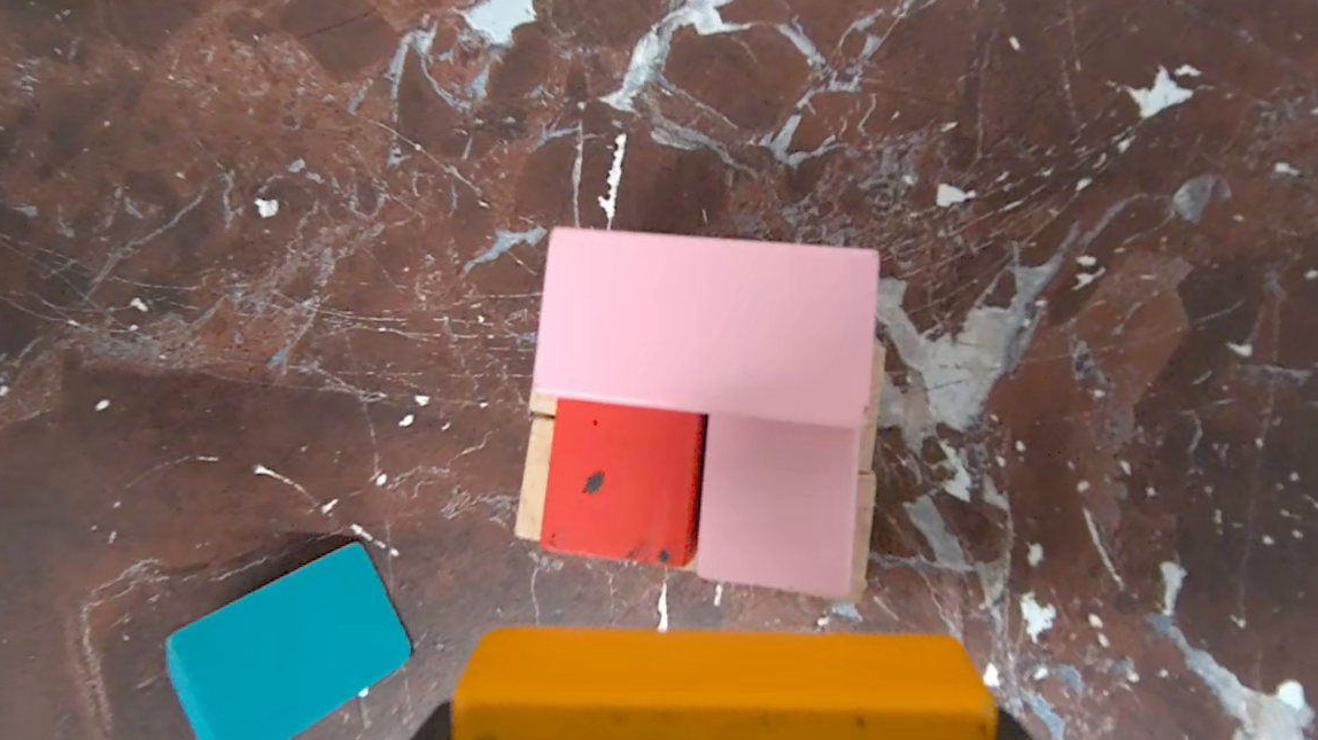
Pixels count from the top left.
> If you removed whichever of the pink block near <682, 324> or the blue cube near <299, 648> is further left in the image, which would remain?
the pink block
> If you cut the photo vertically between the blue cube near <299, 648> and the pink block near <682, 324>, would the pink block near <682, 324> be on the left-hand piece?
no
